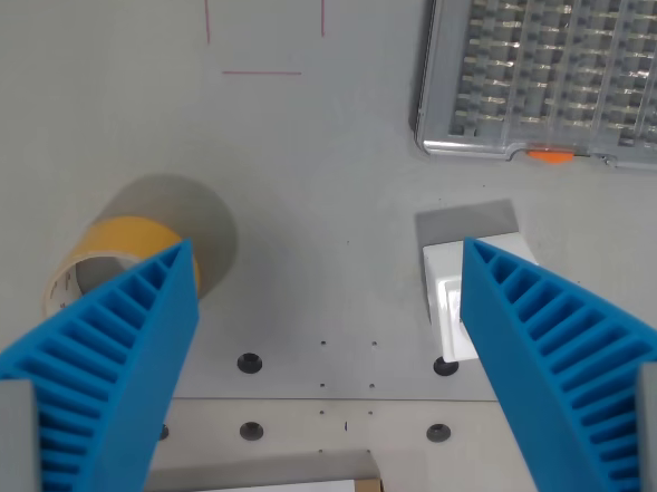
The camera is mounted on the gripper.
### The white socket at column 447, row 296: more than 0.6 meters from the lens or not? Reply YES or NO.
NO

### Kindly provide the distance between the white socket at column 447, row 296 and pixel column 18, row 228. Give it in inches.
approx 10.8 inches

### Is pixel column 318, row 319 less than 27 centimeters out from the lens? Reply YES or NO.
NO

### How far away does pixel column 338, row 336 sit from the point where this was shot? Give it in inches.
18.6 inches from the camera.

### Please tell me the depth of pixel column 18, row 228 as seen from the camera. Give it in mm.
Looks like 433 millimeters.

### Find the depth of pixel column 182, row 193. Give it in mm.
Around 425 millimeters.

